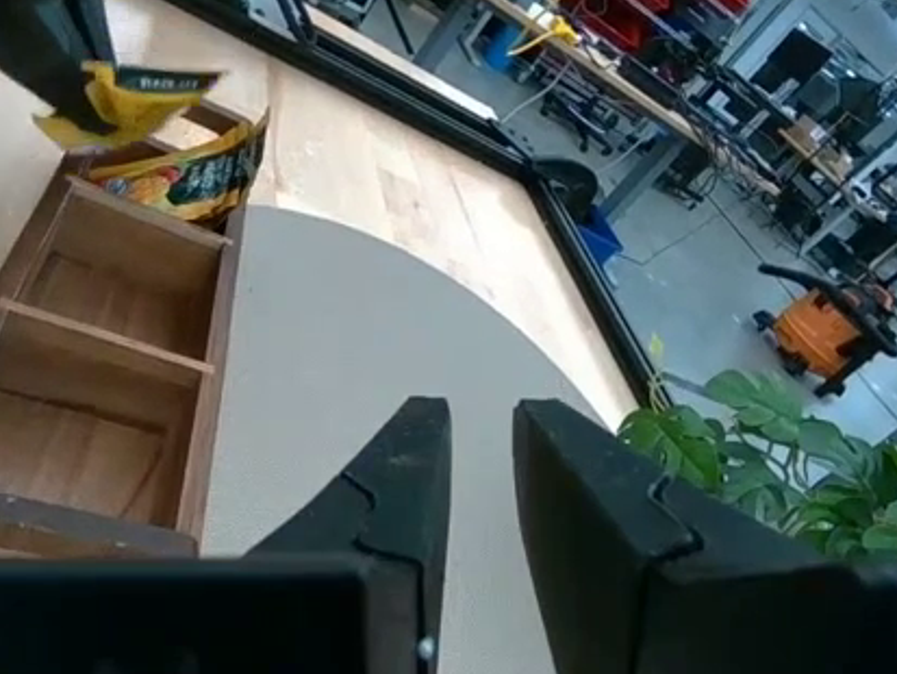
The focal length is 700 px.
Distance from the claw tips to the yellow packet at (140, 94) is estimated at 23.4 cm.
